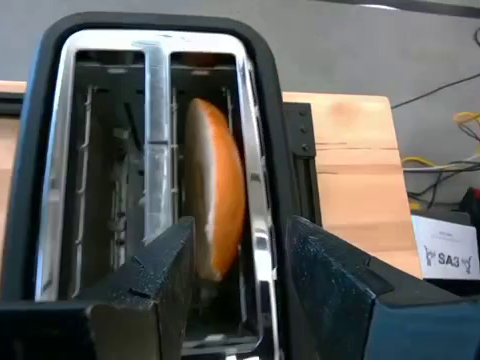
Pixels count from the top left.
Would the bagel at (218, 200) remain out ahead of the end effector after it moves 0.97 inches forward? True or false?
true
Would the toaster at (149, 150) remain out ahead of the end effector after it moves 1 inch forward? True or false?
true
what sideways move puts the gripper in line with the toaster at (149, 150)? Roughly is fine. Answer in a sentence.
The left/right gap between the gripper fingers and the toaster at (149, 150) measures 5 centimetres to the left.
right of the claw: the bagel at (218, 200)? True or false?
false
